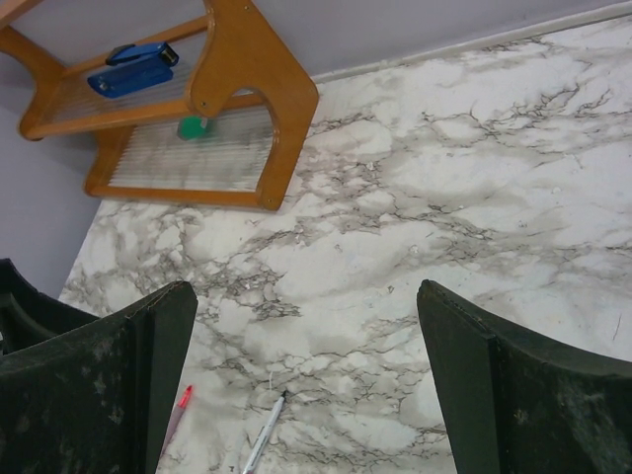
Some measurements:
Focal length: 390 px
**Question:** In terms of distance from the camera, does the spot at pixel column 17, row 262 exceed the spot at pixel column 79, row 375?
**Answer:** Yep.

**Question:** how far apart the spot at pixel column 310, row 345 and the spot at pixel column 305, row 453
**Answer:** About 99 millimeters.

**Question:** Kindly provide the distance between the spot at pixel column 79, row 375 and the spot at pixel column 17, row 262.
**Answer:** About 794 millimeters.

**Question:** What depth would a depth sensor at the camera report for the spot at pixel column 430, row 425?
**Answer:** About 312 millimeters.

